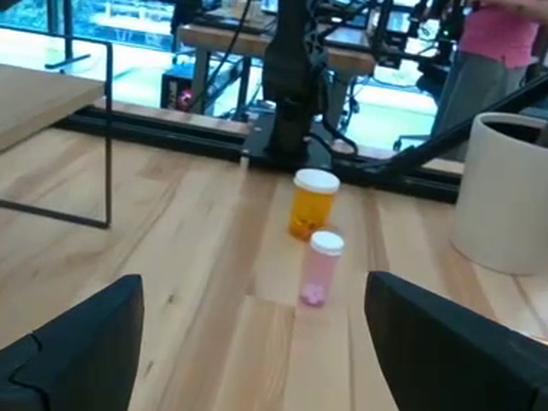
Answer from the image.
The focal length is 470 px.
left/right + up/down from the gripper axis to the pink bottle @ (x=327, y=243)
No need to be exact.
8 centimetres to the right / 10 centimetres down
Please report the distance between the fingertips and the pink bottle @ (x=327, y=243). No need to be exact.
28 centimetres
